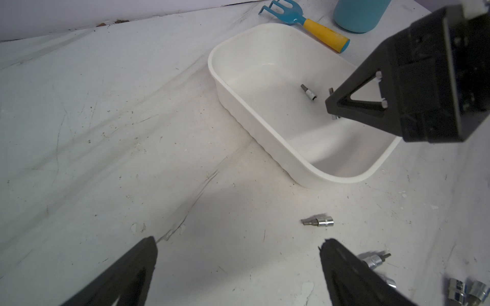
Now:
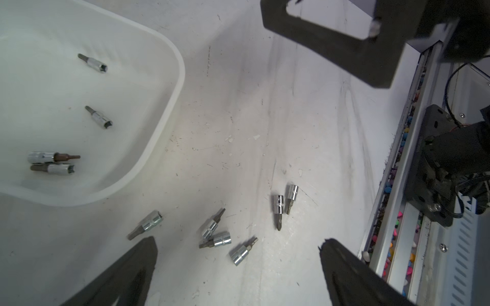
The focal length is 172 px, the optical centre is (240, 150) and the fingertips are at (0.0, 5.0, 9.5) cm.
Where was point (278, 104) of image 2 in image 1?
[466, 187]
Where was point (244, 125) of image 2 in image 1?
[421, 189]
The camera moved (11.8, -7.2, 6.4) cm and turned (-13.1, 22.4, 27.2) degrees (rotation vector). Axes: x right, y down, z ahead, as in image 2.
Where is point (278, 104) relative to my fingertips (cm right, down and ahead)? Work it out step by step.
In image 1: (466, 187)
Lens distortion: small
Corrected for the turn = (466, 187) rotated by (13.1, -22.4, -27.2) degrees = (333, 78)
Disparity in x = 333 - 278 = 55 px
Pixels from centre = 333 - 240 = 93 px
Depth = (focal length · move right - pixels from centre · move ahead) / disparity = (172 · 11.8 - 93 · 6.4) / 55 = (2029.6 - 595.2) / 55 = 1434.4 / 55 = 26.1 cm
Right of the camera ≈ 5.7 cm
Down from the camera ≈ -6.6 cm
From the fingertips = (right, down, depth) - fingertips = (5.7, -6.6, 26.1) - (0.0, 5.0, 9.5) = (5.7, -11.6, 16.6) cm
Would closing now pinch that exact spot? no
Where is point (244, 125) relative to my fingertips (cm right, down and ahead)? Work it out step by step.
In image 1: (421, 189)
Lens distortion: small
Corrected for the turn = (421, 189) rotated by (13.1, -22.4, -27.2) degrees = (311, 92)
Disparity in x = 311 - 244 = 67 px
Pixels from centre = 311 - 240 = 71 px
Depth = (focal length · move right - pixels from centre · move ahead) / disparity = (172 · 11.8 - 71 · 6.4) / 67 = (2029.6 - 454.4) / 67 = 1575.2 / 67 = 23.5 cm
Right of the camera ≈ 0.5 cm
Down from the camera ≈ -3.2 cm
From the fingertips = (right, down, depth) - fingertips = (0.5, -3.2, 23.5) - (0.0, 5.0, 9.5) = (0.5, -8.2, 14.0) cm
Would closing now pinch that exact spot? no
